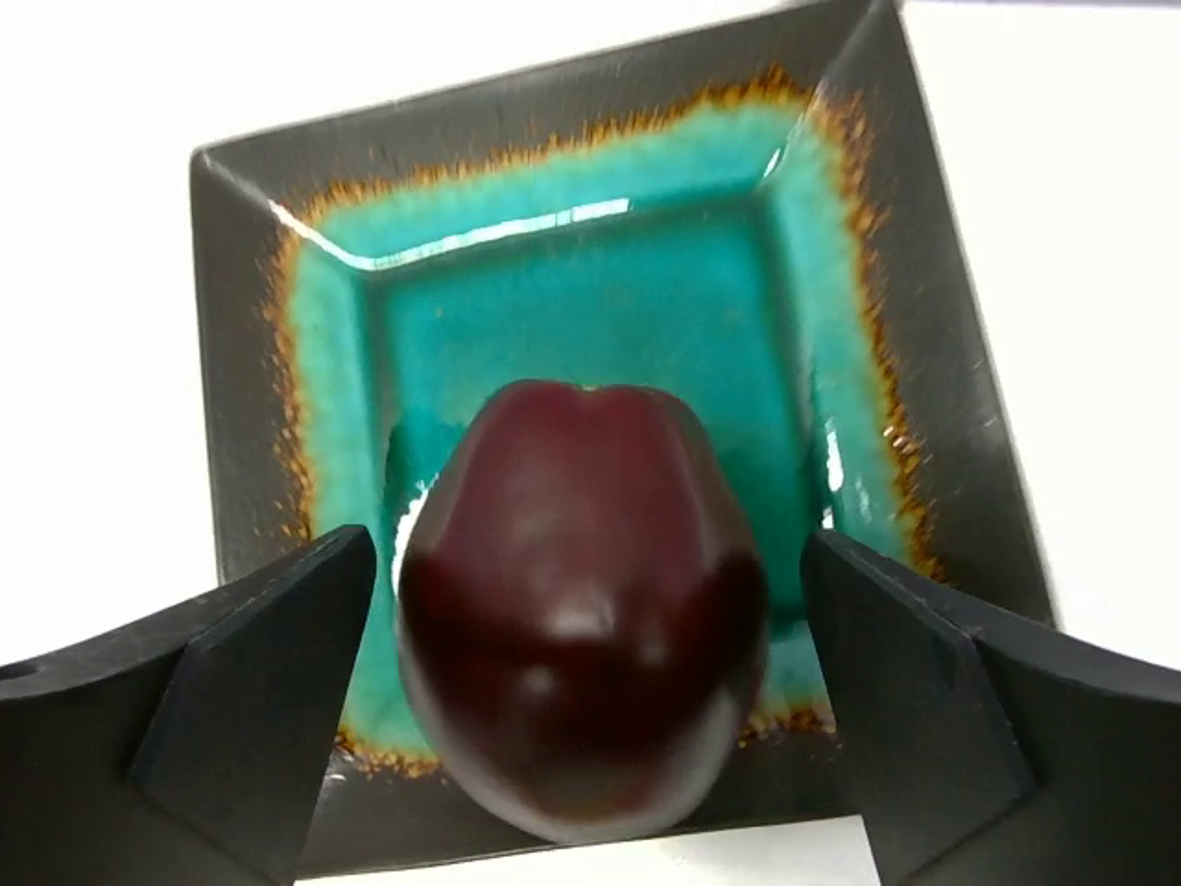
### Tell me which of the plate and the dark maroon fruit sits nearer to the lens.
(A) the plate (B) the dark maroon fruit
(B) the dark maroon fruit

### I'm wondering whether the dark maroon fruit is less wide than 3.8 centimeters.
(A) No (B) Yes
(A) No

